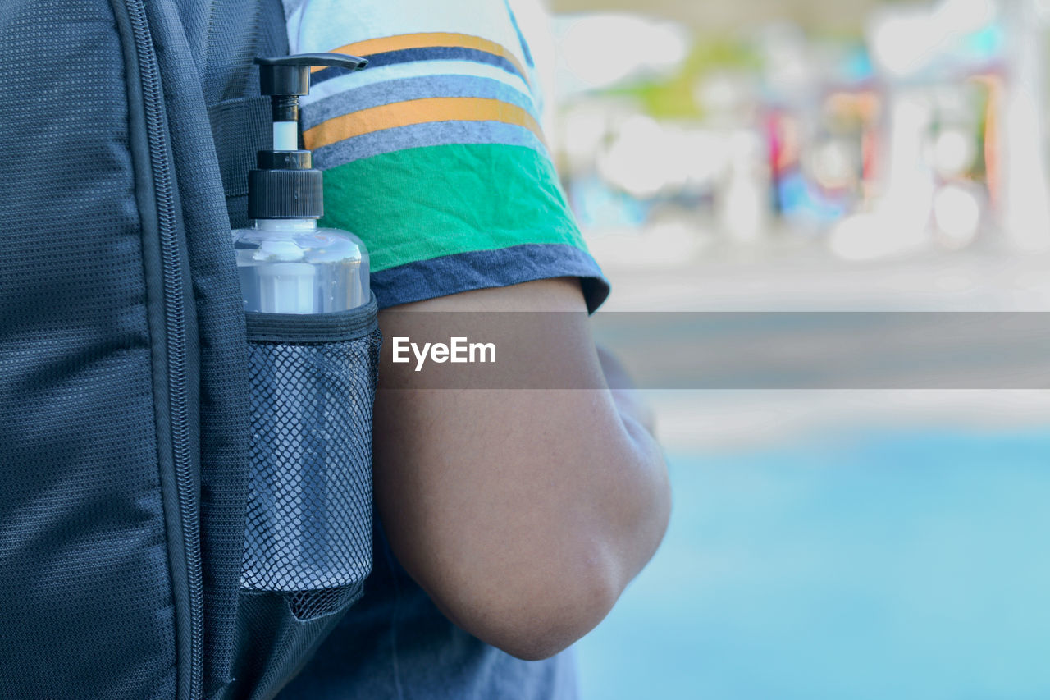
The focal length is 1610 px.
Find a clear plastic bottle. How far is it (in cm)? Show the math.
Position in the image: (300, 267)
Edges: (237, 257), (367, 279)
Size in pixels = √((367 − 237)² + (279 − 257)²) = 132 px
Physical size ≈ 5.5 cm
Depth = focal length × physical size / size in pixels = 1610 × 5.5 / 132 = 67.1 cm
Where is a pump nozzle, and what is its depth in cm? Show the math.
Position in the image: (285, 159)
Edges: (277, 217), (303, 53)
Size in pixels = √((303 − 277)² + (217 − 53)²) = 166 px
Physical size ≈ 6.7 cm
Depth = focal length × physical size / size in pixels = 1610 × 6.7 / 166 = 65.0 cm
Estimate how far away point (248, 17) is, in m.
0.681
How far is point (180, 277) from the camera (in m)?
0.625
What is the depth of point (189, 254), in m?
0.632
